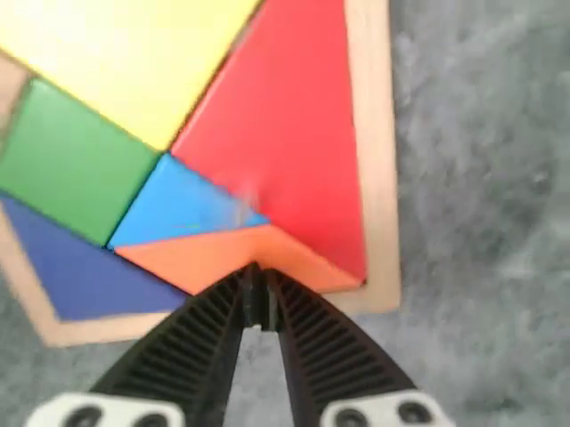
Question: Q: distance between the red triangle @ (x=285, y=133) and the spot at (x=552, y=350)? Round it.
Answer: 13 centimeters

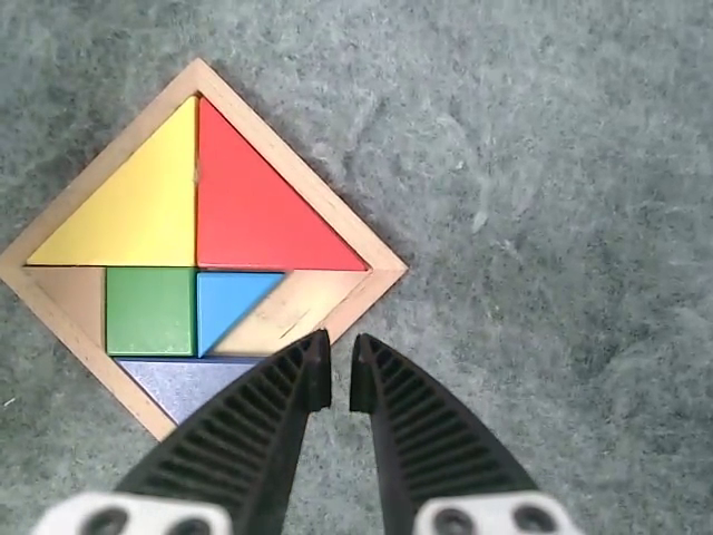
Question: Q: distance between the spot at (x=539, y=294) and the blue triangle @ (x=228, y=307)? Round it.
Answer: 13 centimeters

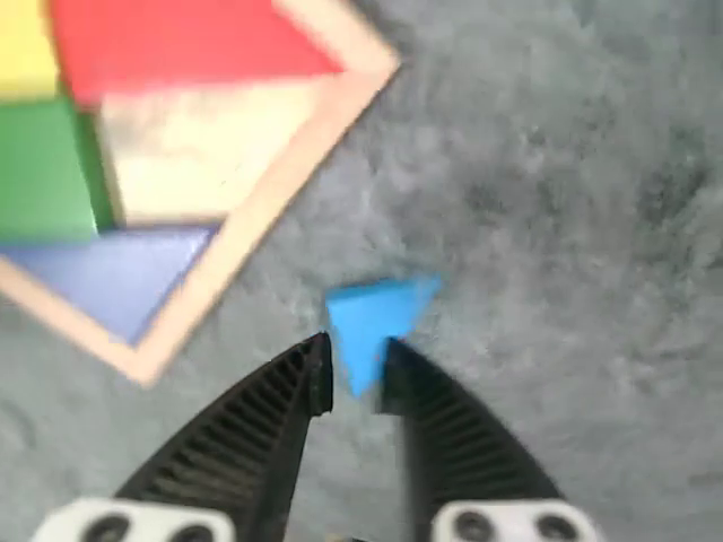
Question: Q: distance between the spot at (x=660, y=447) and the small light blue triangle @ (x=372, y=320)? Round it.
Answer: 11 centimeters

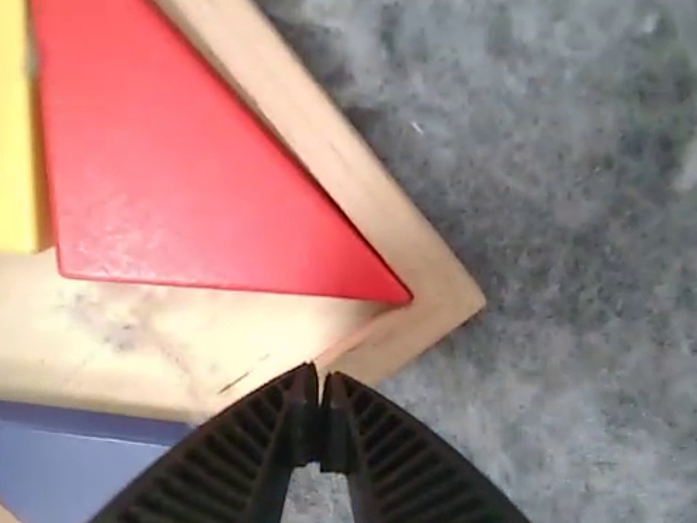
Question: Q: distance between the spot at (x=184, y=134) and the red triangle @ (x=172, y=189)? Round it.
Answer: 1 centimeter

